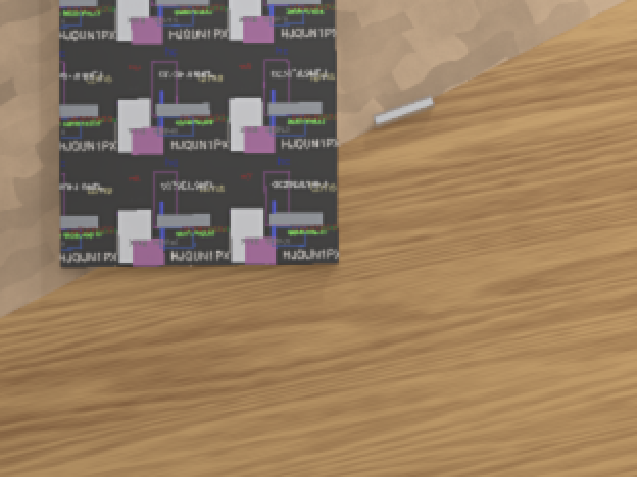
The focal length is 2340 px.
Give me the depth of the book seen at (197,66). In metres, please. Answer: About 1.44 m
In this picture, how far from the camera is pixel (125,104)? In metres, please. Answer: About 1.44 m
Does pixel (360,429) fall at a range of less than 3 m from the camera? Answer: Yes
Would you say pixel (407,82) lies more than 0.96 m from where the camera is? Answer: Yes
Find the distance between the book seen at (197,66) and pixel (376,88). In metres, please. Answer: About 0.11 m
